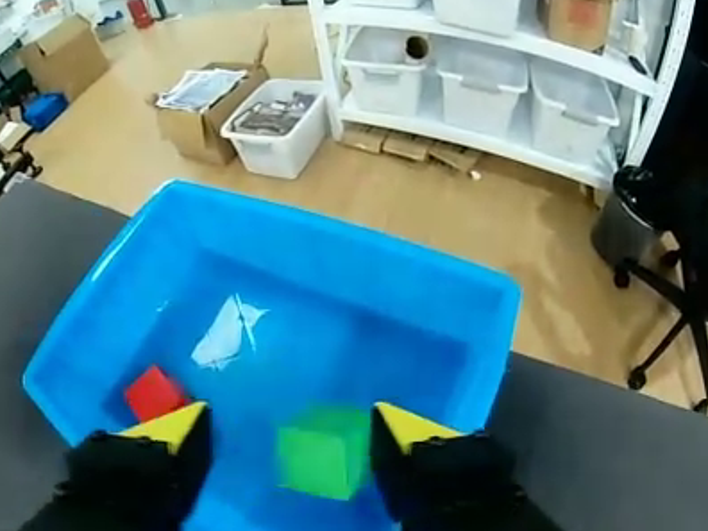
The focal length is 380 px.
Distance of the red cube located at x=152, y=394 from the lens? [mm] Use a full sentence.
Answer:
Relative to the camera, the red cube located at x=152, y=394 sits at a depth of 185 mm.
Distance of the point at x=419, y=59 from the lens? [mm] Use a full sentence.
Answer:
Relative to the camera, the point at x=419, y=59 sits at a depth of 1043 mm.
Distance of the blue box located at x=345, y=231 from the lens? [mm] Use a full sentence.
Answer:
Relative to the camera, the blue box located at x=345, y=231 sits at a depth of 191 mm.
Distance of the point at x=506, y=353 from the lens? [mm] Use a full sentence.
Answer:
Relative to the camera, the point at x=506, y=353 sits at a depth of 147 mm.
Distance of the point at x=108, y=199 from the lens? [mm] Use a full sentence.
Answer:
Relative to the camera, the point at x=108, y=199 sits at a depth of 1374 mm.
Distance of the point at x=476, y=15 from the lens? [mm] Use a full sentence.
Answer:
Relative to the camera, the point at x=476, y=15 sits at a depth of 804 mm.
